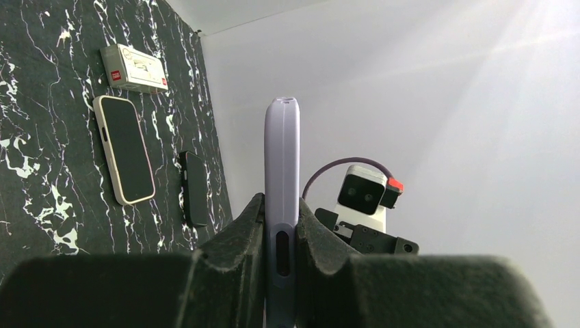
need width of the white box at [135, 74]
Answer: I'd estimate 2.4 in.
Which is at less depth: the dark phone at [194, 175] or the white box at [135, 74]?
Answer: That's the white box.
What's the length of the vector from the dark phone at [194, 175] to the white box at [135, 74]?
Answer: They're about 9.1 in apart.
